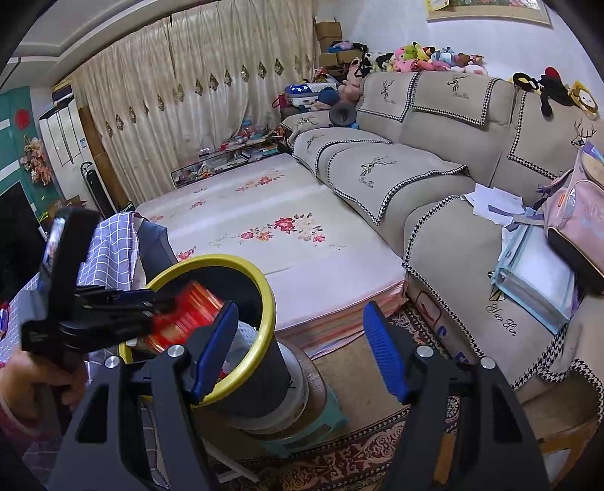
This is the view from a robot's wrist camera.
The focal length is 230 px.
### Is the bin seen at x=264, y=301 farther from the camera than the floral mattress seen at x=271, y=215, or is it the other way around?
the floral mattress

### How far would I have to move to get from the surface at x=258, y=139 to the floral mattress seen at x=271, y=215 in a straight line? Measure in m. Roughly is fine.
1.4 meters

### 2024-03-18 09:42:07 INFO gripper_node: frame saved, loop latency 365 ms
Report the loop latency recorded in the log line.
The recorded loop latency is 365 ms.

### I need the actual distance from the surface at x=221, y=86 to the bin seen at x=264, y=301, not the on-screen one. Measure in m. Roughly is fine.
2.8 meters

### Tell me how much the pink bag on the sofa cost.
The photo can't show what the pink bag cost.

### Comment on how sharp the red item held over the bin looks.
Blurred, apparently by motion.

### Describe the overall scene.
This is a cluttered living room with a long grey-beige sofa, a flat surface with a floral cover and pale patterned curtains. Stuffed toys line the top of the sofa, and bags and papers rest on its seat. In the foreground, a hand holds a black device with a red item at its end over a dark bin with a yellow rim.

